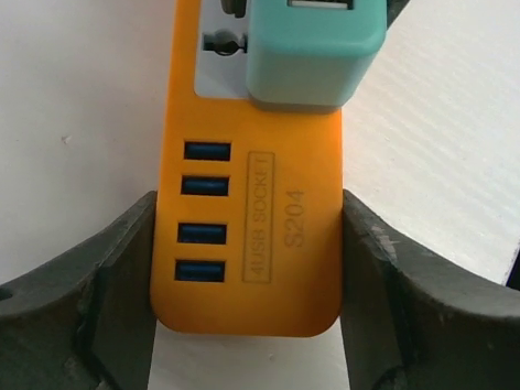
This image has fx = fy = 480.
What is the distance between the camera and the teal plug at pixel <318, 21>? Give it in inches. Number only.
3.5

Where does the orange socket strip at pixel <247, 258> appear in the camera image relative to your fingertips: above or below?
Below.

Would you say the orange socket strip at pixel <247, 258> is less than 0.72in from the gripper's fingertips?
No.

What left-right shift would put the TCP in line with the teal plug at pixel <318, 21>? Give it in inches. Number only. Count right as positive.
0.5

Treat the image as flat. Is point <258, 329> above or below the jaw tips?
Below.

